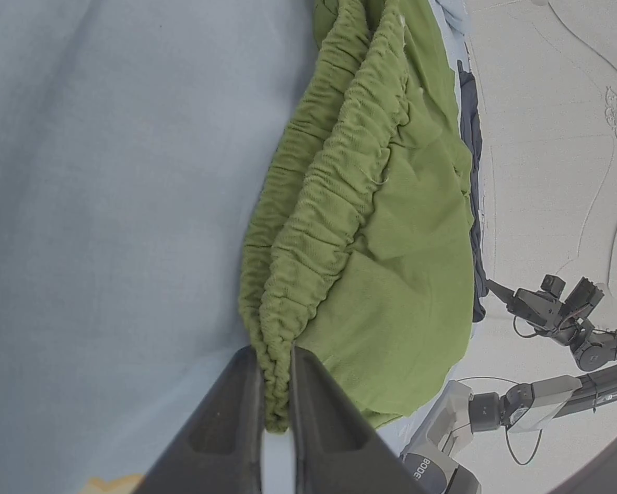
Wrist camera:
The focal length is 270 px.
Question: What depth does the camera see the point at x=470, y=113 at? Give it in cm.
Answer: roughly 61.0 cm

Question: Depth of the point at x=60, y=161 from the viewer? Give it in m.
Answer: roughly 0.043 m

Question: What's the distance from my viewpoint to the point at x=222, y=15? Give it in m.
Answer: roughly 0.070 m

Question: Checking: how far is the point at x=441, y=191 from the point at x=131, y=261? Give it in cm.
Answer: roughly 12.0 cm

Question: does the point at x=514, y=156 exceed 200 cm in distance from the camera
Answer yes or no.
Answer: no

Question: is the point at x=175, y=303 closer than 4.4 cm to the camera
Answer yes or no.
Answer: no

